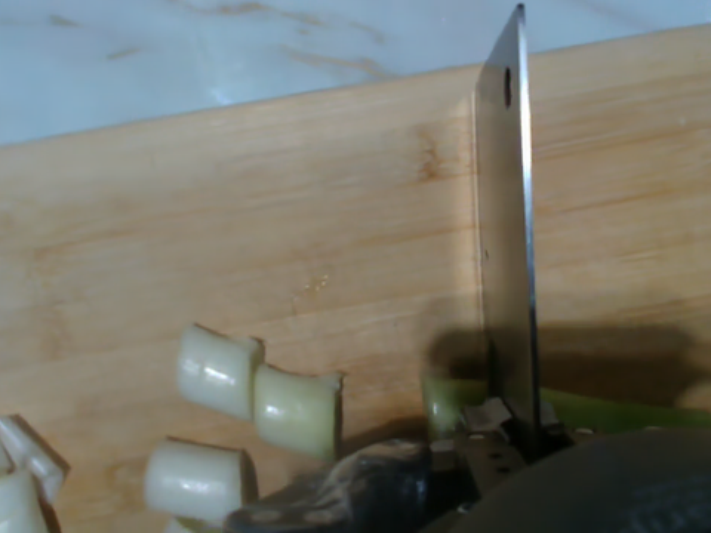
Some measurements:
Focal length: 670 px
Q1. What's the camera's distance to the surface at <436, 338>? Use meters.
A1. Depth: 0.242 meters.

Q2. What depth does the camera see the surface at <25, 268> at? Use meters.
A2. The camera is 0.242 meters from the surface at <25, 268>.

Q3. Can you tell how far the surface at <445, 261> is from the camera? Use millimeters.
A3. The camera is 241 millimeters from the surface at <445, 261>.

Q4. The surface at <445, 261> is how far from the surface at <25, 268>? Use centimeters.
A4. Best guess: 14.7 centimeters.

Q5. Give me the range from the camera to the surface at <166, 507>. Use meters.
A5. Around 0.231 meters.

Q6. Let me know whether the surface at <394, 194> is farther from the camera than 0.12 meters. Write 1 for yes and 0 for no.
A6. 1

